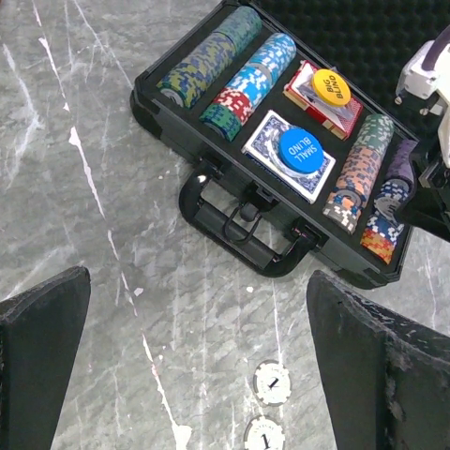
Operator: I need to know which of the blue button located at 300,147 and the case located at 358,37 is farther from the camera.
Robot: The case, I'd say.
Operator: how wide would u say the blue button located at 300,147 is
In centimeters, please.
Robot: 4.9 centimeters wide.
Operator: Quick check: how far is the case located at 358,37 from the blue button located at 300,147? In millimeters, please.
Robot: Roughly 217 millimeters.
